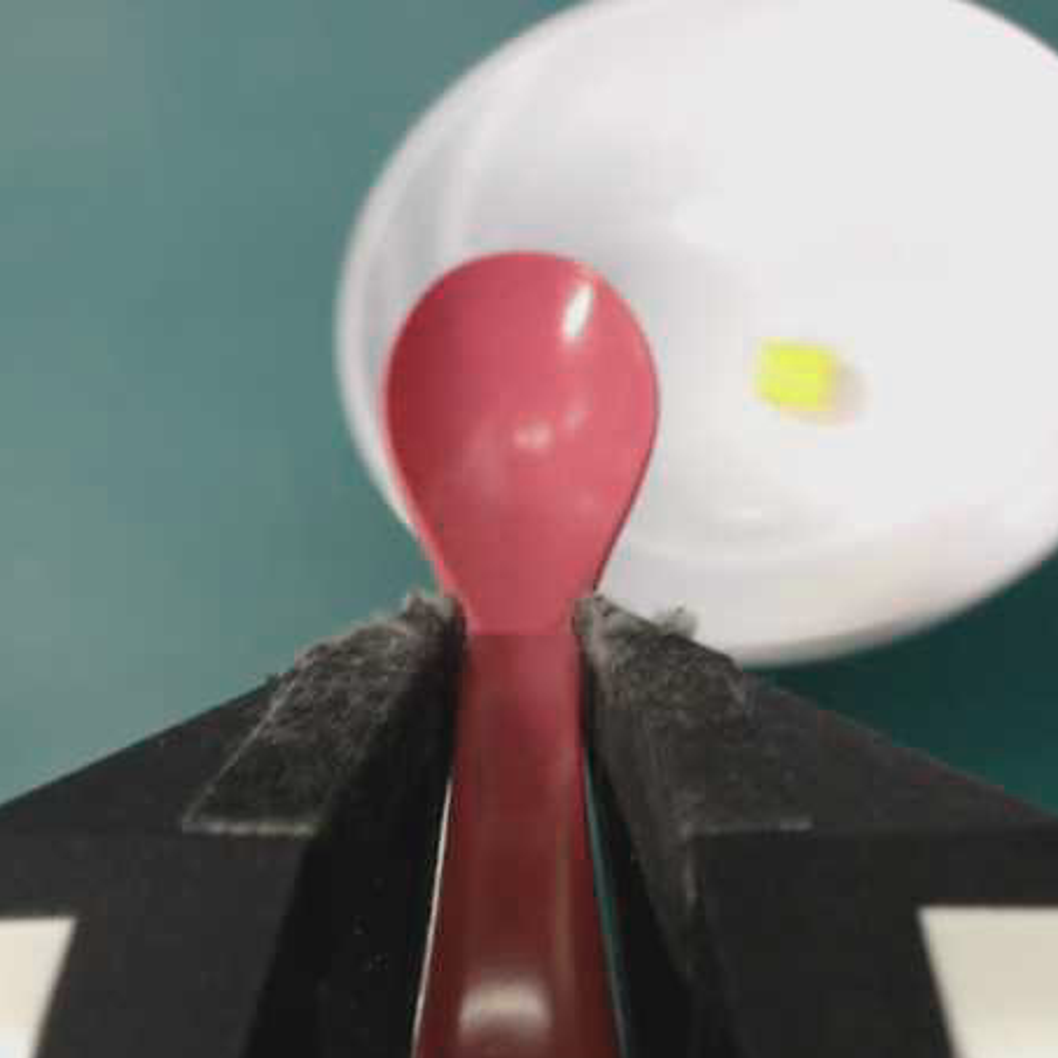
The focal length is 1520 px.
The estimated width of the block at column 795, row 377 is 16 mm.
The z-distance from the camera to the bowl at column 1024, row 211 is 317 mm.
